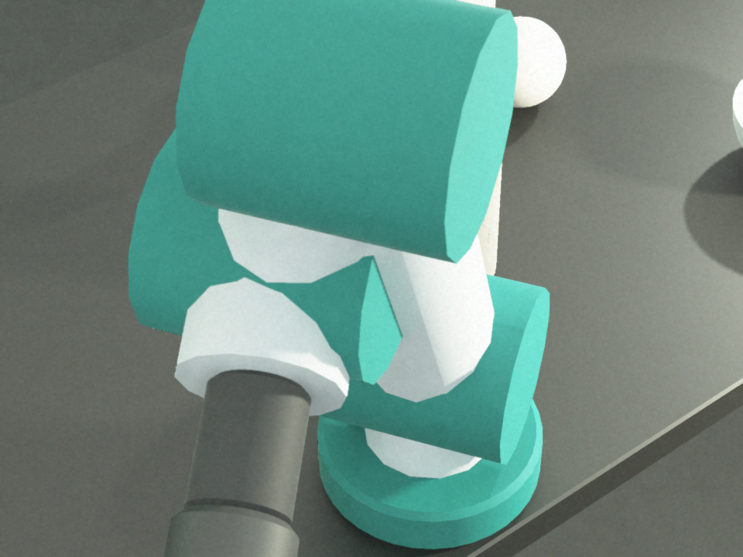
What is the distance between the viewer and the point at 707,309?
1.123 m

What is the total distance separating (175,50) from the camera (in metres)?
1.334

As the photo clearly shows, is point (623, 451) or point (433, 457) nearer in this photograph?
point (433, 457)

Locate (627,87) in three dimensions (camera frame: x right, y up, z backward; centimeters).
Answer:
(20.0, 15.0, -129.4)

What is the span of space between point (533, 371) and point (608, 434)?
100mm

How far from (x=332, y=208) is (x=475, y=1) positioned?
25.55 inches

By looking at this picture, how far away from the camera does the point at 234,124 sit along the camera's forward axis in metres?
0.650

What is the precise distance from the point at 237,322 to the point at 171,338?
15.08 inches

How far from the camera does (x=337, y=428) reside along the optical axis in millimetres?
1008

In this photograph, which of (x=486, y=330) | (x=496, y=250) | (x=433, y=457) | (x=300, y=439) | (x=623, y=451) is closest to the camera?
(x=300, y=439)

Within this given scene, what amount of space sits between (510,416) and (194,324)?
24.3 centimetres

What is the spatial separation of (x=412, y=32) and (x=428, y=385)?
0.296 meters

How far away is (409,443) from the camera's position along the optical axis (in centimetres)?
96.0

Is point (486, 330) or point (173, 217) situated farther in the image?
point (486, 330)

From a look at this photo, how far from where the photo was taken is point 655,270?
45.28 inches

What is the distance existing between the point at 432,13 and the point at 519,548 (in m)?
0.460

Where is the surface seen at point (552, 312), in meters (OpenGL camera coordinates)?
(0.123, -0.023, -1.123)

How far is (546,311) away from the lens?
970 mm

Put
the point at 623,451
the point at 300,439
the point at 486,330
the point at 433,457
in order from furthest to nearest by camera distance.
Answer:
the point at 623,451 → the point at 433,457 → the point at 486,330 → the point at 300,439

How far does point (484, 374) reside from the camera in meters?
0.902

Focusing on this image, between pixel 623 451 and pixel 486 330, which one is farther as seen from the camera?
pixel 623 451

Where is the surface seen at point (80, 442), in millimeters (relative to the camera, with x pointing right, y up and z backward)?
(-185, -104, -1049)

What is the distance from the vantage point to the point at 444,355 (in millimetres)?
859
